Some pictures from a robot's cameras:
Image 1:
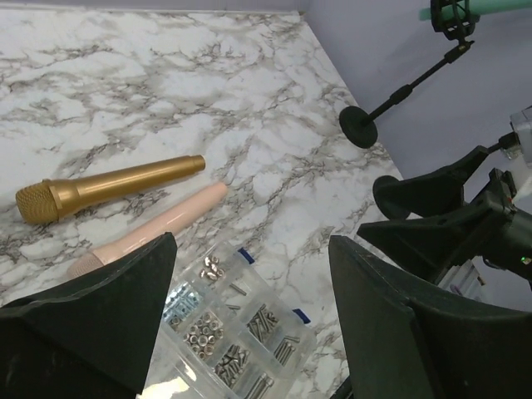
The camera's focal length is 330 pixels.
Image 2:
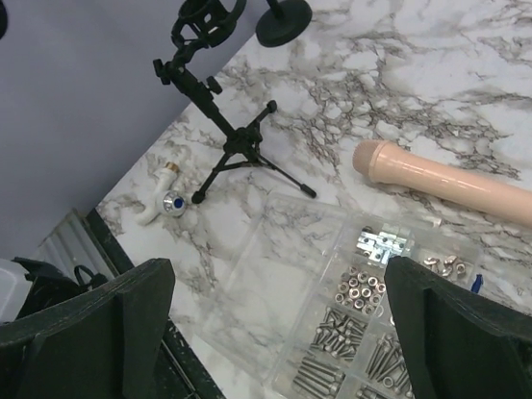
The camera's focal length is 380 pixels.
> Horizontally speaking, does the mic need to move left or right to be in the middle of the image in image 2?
left
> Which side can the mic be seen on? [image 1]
left
